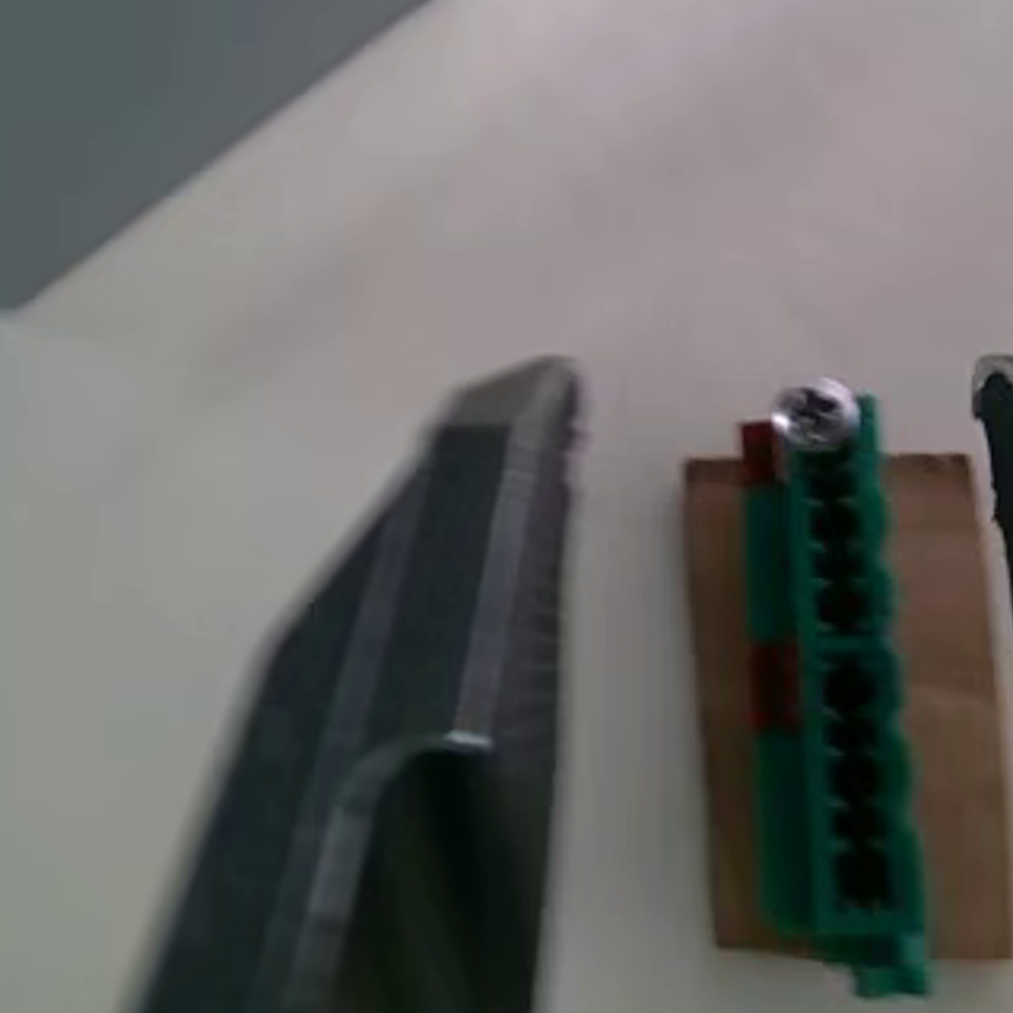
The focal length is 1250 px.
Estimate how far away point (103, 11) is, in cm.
13.3
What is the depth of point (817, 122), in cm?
15.1
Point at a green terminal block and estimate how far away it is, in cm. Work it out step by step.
Location: (843, 855)
Opposite edges: (800, 448), (851, 976)
Span in pixels = √((851 - 800)² + (976 - 448)²) = 530 px
Real span ≈ 4.7 cm
Depth = focal length · real span / span in pixels = 1250 · 4.7 / 530 = 11.1 cm
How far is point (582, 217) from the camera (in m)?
0.150
